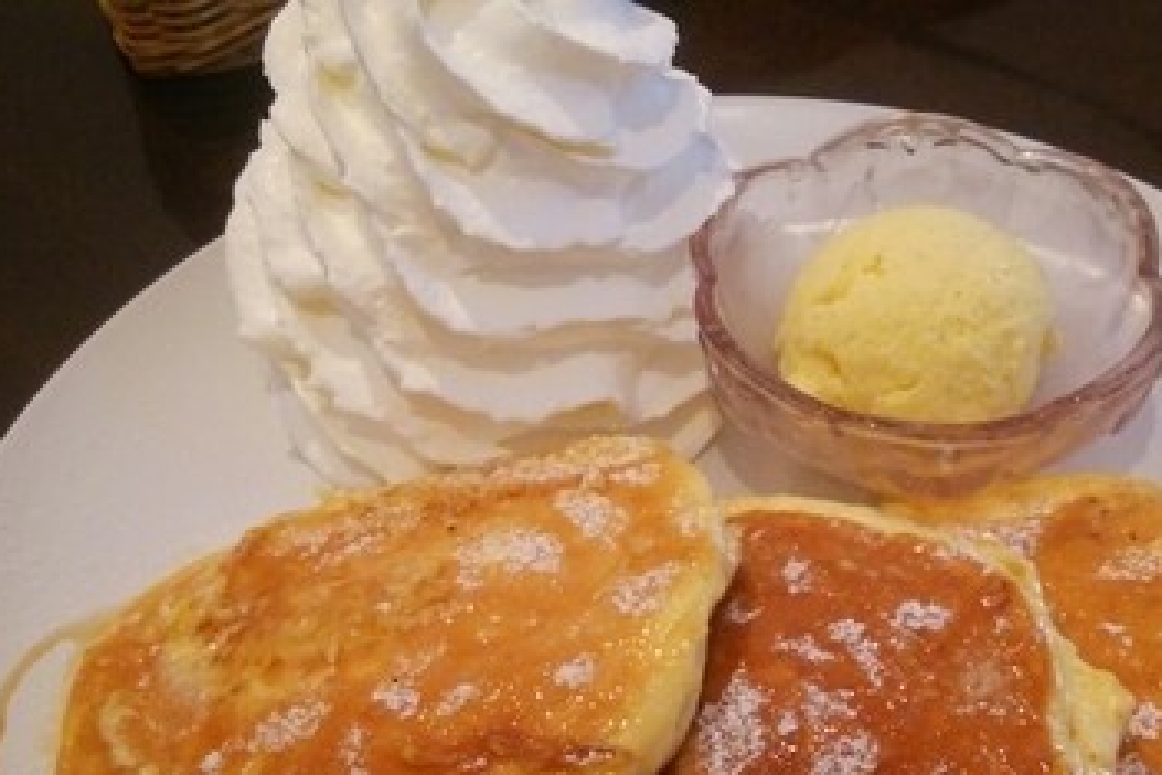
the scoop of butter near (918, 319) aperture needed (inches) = 2.1
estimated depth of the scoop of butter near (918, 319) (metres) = 0.539
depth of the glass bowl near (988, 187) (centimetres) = 58.3
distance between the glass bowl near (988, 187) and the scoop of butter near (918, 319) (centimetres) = 5.7
